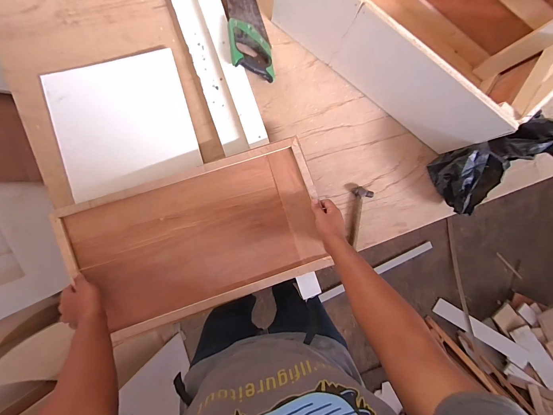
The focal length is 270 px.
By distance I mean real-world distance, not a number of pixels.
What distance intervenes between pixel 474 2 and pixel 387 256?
1.145m

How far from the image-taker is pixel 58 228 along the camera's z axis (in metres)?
0.629

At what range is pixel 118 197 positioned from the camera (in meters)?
0.649

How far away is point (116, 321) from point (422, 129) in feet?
2.920

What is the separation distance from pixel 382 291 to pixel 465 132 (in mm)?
452

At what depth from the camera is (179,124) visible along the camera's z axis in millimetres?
701

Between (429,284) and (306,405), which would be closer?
(306,405)

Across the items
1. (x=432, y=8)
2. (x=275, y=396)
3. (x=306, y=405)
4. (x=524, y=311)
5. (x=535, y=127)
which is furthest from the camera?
(x=524, y=311)

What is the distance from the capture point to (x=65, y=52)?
66.3 centimetres

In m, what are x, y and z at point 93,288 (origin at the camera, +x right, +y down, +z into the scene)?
(-0.394, 0.176, 0.584)

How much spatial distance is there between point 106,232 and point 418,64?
0.840m

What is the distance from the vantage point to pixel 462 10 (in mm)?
683

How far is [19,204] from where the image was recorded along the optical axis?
3.243 ft

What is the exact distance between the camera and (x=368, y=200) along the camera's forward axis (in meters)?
0.749

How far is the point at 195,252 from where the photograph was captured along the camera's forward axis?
0.651 m

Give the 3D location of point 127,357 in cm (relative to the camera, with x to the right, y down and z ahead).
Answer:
(-59.9, 60.2, 109.0)

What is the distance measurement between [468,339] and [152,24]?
6.182 feet

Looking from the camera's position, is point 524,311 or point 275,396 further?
point 524,311

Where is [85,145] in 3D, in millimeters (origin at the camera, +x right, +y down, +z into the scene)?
(-470, -153, 666)

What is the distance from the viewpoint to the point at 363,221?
0.749 metres

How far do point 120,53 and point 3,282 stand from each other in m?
0.868

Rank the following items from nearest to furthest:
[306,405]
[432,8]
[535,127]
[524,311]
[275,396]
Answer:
1. [306,405]
2. [275,396]
3. [535,127]
4. [432,8]
5. [524,311]

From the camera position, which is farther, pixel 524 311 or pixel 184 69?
pixel 524 311
